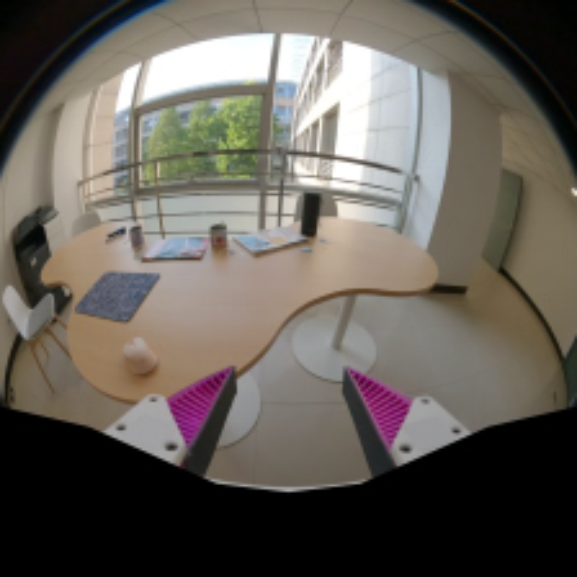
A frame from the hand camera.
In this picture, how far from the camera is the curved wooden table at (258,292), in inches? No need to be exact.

27 in

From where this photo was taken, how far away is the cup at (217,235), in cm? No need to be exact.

86 cm

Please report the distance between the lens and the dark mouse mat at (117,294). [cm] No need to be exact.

59 cm

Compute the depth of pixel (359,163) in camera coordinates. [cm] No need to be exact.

189 cm

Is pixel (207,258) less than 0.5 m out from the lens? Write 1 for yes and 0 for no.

0

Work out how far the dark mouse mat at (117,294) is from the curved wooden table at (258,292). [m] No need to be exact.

0.49 m

